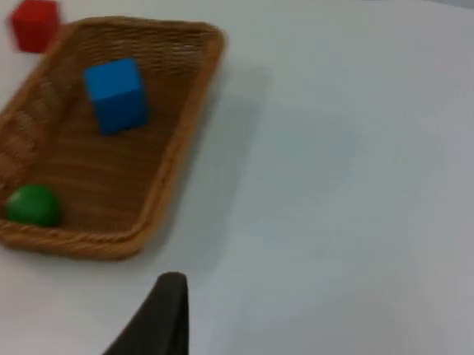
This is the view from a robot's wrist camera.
Would a ruler show the blue cube located at (114, 83) as wider than 2 centimetres? yes
I want to know how far the red cube located at (35, 21) is from the wicker basket located at (112, 182). Measure in centimeters. Digits only. 24.9
the depth at the green ball in centimeters? Digits only. 42.1
Say which is nearer to the lens: the red cube located at (35, 21) or the blue cube located at (114, 83). blue cube
In the actual world, the green ball located at (33, 204) is how far from the blue cube located at (114, 83) in centimeters? Digits only. 14.6
